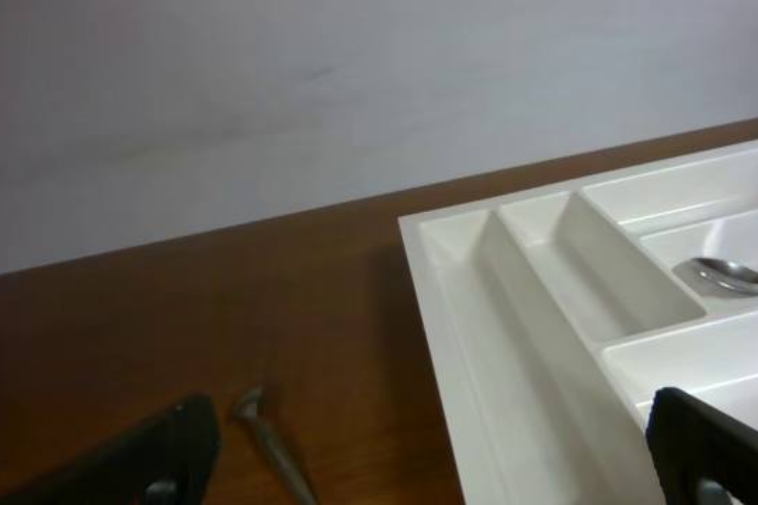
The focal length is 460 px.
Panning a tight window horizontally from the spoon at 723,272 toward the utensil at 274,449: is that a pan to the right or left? left
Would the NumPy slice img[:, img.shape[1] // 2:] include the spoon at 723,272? yes
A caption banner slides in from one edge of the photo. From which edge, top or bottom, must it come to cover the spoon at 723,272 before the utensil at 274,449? top
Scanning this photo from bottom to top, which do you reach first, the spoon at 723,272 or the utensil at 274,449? the utensil
